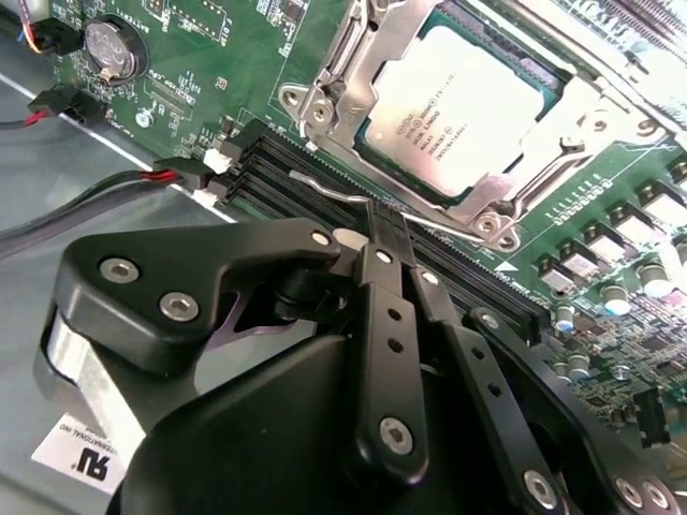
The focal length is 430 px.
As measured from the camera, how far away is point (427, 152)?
0.137 metres

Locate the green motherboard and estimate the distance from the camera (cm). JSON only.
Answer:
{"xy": [214, 63], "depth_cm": 15.0}

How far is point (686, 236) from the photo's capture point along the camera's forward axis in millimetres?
135

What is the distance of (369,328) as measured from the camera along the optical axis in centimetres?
8.6

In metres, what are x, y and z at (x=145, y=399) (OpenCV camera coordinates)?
(-0.031, 0.023, 0.066)

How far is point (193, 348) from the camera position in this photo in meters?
0.070

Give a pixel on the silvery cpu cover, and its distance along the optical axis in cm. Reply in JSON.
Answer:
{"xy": [579, 107], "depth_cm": 11.5}

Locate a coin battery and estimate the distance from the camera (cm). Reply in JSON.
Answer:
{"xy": [114, 48], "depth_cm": 15.2}

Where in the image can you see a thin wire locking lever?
(334,194)

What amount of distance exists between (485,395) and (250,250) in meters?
0.057

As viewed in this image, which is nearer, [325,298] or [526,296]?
[325,298]

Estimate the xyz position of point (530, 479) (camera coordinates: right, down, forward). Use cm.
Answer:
(3.0, 3.5, 6.7)

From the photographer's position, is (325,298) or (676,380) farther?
(676,380)

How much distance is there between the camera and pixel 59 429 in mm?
120

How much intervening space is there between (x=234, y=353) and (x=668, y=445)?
174 mm

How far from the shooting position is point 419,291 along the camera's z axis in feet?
0.396

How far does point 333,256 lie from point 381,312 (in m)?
0.027

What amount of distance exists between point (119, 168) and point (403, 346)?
15.3 centimetres

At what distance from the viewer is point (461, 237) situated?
15.9 cm

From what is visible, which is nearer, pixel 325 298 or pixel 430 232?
pixel 325 298

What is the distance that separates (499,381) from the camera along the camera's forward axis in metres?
0.089
